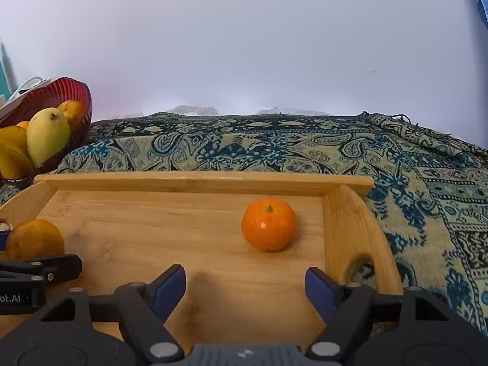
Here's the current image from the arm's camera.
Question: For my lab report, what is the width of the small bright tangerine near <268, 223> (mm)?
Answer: Looks like 38mm.

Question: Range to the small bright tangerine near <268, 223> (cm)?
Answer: I'd say 18cm.

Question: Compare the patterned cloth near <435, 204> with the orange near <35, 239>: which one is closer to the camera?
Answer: The closer one is the orange.

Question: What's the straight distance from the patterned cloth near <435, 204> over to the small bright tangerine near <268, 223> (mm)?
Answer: Roughly 175mm in a straight line.

